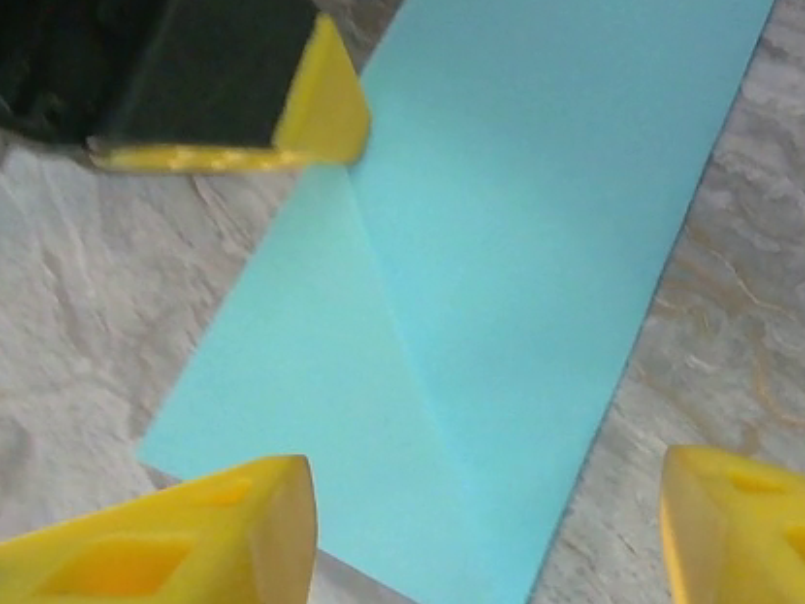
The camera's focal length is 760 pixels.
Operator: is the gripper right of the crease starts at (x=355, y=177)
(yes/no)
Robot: Yes.
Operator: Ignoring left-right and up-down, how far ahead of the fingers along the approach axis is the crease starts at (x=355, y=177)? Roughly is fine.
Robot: Approximately 13 centimetres.
